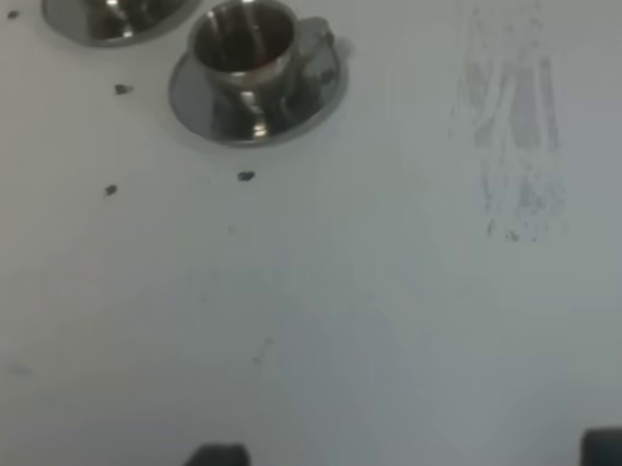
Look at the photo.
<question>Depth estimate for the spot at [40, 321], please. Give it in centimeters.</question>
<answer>I'd say 43.3 centimeters.</answer>
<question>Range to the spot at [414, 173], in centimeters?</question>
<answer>Depth: 45.0 centimeters.</answer>
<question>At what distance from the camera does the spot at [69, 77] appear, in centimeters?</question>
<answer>I'd say 53.8 centimeters.</answer>
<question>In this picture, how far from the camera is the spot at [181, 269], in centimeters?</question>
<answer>Estimated at 43.8 centimeters.</answer>
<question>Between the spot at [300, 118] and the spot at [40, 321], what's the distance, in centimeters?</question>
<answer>It comes to 16.1 centimeters.</answer>
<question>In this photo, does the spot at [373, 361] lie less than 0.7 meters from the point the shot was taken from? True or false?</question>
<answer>true</answer>
